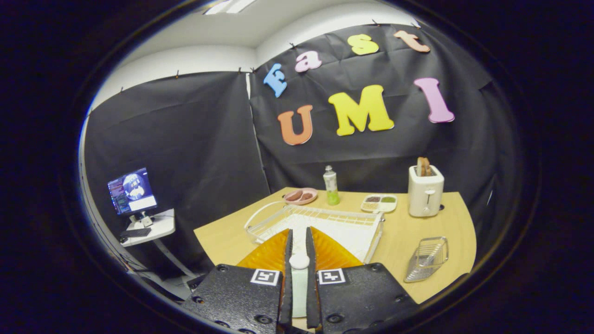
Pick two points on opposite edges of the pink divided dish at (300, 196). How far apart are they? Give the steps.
Actual size: about 19.6 cm
Opposite edges: (284, 198), (317, 195)
Apparent size = sqrt((317 - 284)^2 + (198 - 195)^2) = 33 px
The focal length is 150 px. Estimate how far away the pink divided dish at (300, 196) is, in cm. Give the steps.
Depth = focal length * actual size / apparent size = 150 * 19.6 / 33 = 89.1 cm
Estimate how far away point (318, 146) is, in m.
0.963
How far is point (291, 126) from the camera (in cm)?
105.3
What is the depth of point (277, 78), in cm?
97.4
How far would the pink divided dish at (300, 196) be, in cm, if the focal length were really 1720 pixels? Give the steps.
Depth = focal length * actual size / apparent size = 1720 * 19.6 / 33 = 1021.6 cm
